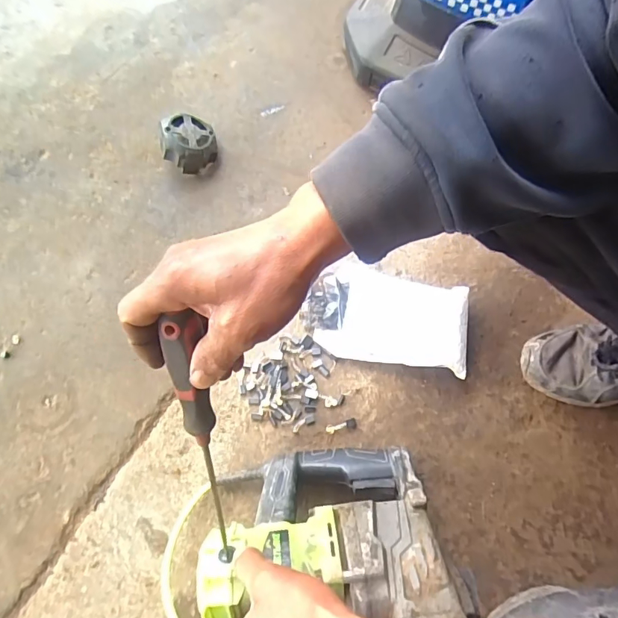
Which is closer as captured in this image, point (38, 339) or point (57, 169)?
point (38, 339)

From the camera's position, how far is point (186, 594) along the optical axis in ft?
1.720

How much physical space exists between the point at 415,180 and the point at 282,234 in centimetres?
8.7

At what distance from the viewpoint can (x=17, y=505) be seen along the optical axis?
552 millimetres

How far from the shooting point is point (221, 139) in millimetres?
720

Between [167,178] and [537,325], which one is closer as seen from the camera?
[537,325]

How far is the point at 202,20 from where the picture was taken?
0.808m

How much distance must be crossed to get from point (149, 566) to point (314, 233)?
47.9 cm

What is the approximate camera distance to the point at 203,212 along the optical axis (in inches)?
27.01

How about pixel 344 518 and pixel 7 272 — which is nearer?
pixel 344 518

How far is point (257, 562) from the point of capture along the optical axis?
374mm

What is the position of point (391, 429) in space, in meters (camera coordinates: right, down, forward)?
(0.109, 0.159, 0.589)

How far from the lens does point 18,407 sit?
1.939ft

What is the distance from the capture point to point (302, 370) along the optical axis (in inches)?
23.81

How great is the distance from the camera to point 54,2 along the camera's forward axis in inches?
32.05

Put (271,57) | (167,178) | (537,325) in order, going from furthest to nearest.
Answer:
1. (271,57)
2. (167,178)
3. (537,325)

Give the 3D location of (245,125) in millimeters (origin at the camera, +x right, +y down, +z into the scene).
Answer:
(-103, -300, 730)

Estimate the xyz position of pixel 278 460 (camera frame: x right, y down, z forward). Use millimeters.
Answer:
(-38, 185, 542)

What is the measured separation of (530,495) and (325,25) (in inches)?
32.87

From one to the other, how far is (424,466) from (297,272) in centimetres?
39.8

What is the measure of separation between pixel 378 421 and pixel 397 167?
1.323 feet

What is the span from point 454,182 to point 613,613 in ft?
1.603

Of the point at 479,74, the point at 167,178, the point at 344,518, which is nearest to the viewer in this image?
the point at 479,74
